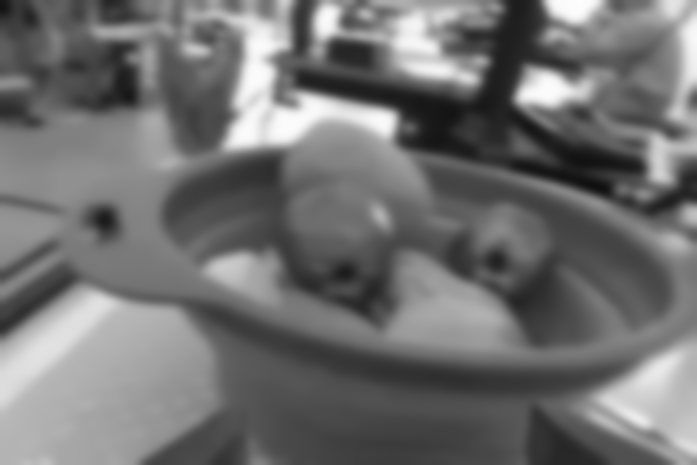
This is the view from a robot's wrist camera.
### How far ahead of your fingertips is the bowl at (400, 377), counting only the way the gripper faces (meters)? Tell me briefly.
0.045 m in the pointing direction.

